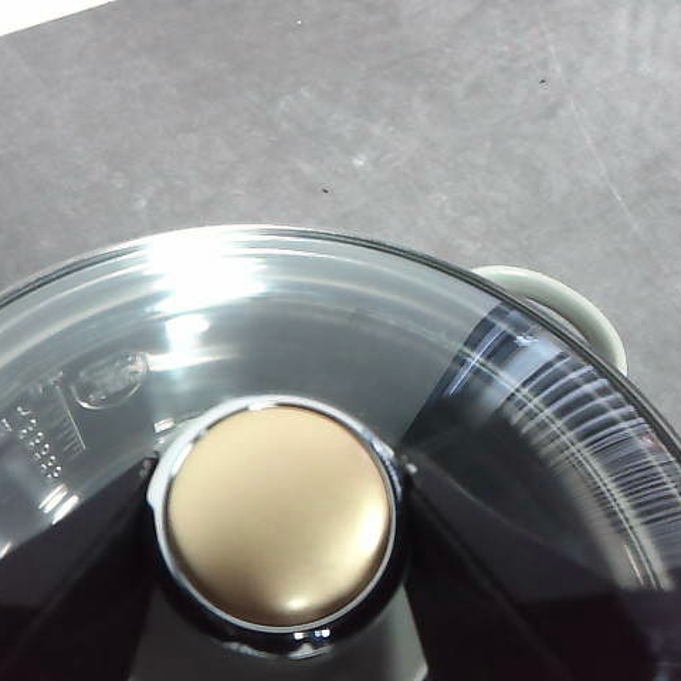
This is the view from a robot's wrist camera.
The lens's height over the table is 29.6 cm.
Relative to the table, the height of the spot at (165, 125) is 0.0 cm.
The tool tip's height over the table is 17.1 cm.
